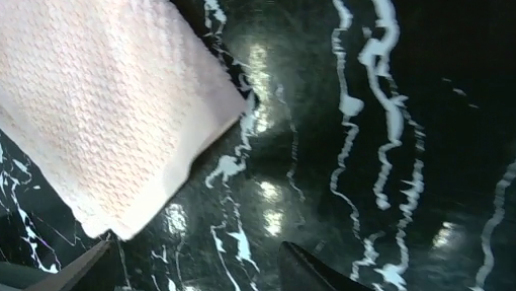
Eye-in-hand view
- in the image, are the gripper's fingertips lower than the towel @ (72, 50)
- Yep.
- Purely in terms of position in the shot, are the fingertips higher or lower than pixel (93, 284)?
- Higher.
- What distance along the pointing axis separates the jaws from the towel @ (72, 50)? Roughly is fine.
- About 9 cm.
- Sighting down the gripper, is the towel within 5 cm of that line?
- Nope.
